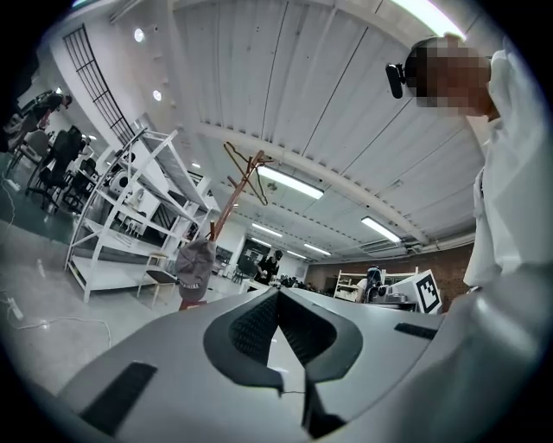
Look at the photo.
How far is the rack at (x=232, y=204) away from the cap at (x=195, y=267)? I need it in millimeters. 332 millimeters
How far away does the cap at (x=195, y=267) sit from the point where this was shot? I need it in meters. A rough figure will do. 0.44 meters
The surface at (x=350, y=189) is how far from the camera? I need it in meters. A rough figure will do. 2.02 meters
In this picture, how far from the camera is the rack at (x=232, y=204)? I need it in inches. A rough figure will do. 24 inches
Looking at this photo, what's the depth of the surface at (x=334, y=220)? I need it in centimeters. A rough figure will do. 342 centimeters
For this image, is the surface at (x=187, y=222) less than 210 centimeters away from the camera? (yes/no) No
